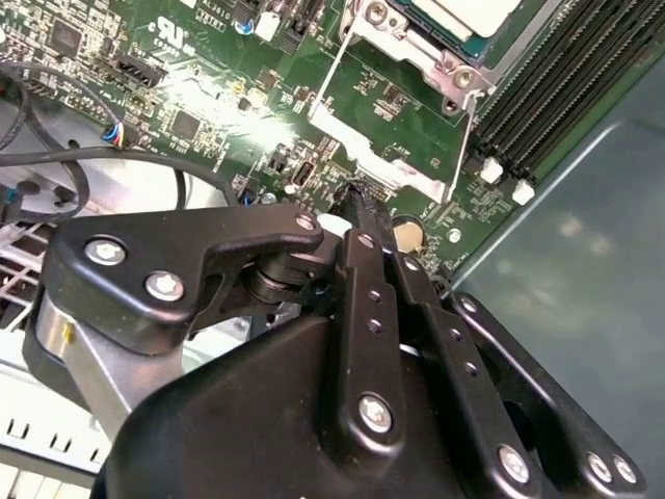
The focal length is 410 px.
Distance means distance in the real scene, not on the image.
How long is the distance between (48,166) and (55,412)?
0.128m

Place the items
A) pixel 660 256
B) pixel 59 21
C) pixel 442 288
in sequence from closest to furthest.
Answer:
pixel 660 256
pixel 59 21
pixel 442 288

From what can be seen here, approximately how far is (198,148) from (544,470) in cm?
18.5

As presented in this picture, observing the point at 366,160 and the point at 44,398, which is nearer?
the point at 366,160

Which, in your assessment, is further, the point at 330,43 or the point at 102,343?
the point at 330,43

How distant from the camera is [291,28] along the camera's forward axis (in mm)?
159

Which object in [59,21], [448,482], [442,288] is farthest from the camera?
[442,288]

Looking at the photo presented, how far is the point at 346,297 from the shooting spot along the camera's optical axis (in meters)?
0.093

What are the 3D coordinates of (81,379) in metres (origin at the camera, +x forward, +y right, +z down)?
(0.073, -0.045, 0.024)

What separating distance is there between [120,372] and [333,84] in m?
0.154

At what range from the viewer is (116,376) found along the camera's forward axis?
6.6 centimetres

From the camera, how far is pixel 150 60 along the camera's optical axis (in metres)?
0.180

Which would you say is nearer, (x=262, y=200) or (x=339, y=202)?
(x=339, y=202)

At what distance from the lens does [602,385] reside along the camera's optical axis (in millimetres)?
135

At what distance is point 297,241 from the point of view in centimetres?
11.0

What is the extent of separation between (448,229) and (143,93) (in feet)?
0.542

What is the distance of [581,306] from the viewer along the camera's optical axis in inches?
6.16

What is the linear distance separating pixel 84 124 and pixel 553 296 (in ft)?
0.774

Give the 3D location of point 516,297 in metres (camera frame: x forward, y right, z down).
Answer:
(0.188, 0.085, 0.024)

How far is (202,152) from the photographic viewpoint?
0.202 m

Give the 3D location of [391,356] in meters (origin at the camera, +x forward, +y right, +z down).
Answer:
(0.080, 0.012, 0.021)

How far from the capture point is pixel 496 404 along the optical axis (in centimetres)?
8.1

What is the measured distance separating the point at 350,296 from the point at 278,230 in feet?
0.095
